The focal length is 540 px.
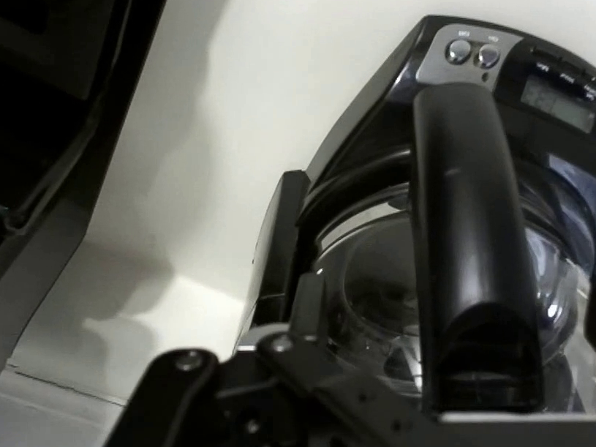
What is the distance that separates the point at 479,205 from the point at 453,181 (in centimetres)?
1.2

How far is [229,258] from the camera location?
37.7 cm

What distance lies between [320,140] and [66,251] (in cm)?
17.6

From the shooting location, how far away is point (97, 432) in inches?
12.91

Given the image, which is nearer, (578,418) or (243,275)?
(578,418)

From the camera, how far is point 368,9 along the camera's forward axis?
25.4 cm

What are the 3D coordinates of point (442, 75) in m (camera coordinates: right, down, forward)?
(0.063, -0.065, 0.231)

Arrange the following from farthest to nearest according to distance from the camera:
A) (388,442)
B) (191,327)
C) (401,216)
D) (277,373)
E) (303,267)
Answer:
(191,327), (303,267), (401,216), (277,373), (388,442)

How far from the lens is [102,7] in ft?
0.793

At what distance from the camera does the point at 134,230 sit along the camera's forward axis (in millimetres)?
368

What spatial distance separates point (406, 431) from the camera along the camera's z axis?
0.083 metres

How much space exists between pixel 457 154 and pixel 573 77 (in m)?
0.114

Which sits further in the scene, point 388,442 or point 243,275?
point 243,275

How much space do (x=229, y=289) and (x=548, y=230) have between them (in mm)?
234

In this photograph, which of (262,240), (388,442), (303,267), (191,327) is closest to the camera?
(388,442)

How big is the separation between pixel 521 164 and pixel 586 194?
40 millimetres

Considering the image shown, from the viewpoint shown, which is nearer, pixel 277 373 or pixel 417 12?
pixel 277 373

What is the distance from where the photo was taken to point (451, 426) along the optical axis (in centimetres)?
9.1

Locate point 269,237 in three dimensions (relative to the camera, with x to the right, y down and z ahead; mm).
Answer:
(-15, 7, 288)

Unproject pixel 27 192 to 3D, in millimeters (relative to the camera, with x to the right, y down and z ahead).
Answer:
(-125, -15, 266)

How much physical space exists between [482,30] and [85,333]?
280mm

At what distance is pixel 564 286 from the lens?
225 millimetres

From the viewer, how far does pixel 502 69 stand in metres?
0.231
